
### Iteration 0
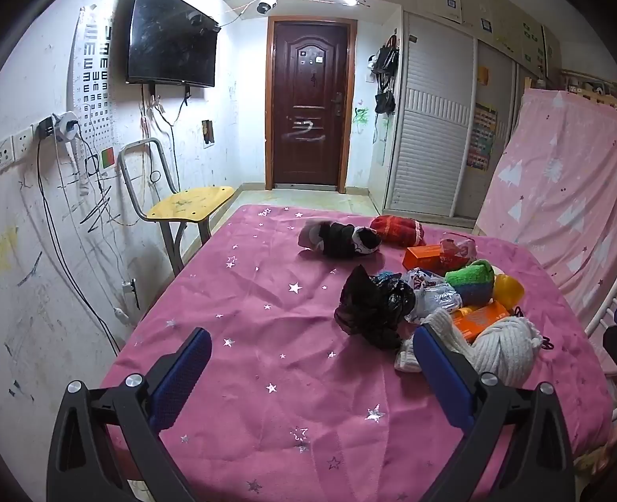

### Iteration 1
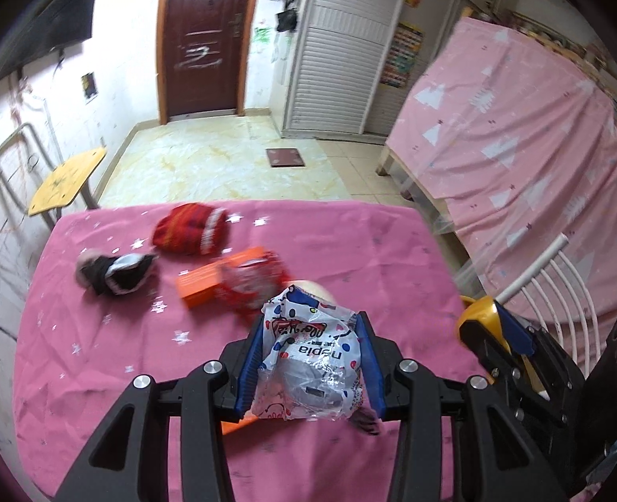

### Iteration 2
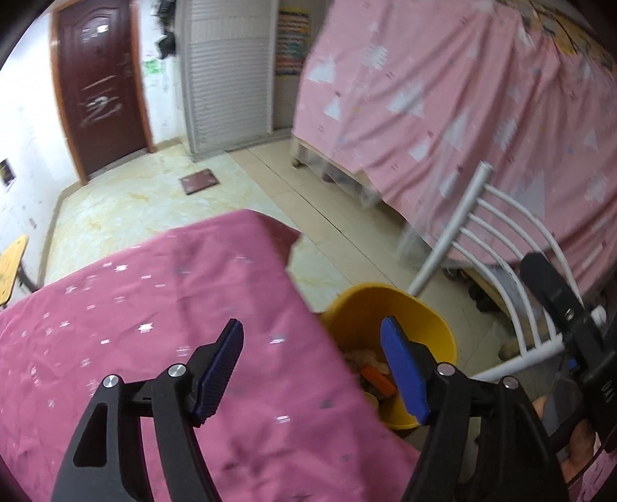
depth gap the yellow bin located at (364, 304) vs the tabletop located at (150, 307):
20.1 centimeters
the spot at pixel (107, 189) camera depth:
154.6 centimeters
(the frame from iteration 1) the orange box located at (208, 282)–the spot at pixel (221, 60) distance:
247.3 centimeters
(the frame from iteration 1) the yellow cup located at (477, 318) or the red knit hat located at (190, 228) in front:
the yellow cup
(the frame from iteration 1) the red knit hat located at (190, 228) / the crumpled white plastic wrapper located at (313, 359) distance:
19.5 centimeters
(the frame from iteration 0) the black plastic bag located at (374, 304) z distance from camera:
17.5 centimeters
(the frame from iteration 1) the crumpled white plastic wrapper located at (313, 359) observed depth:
9.5 centimeters
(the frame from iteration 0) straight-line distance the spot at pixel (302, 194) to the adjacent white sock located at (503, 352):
255.7 centimeters
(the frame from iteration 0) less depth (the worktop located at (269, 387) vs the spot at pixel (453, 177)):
the worktop located at (269, 387)
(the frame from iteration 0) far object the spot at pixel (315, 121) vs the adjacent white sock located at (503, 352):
the spot at pixel (315, 121)
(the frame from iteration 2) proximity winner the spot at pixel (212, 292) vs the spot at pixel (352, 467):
the spot at pixel (352, 467)
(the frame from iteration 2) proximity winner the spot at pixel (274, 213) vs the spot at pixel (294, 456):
the spot at pixel (294, 456)
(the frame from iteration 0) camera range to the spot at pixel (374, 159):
233.0 centimeters
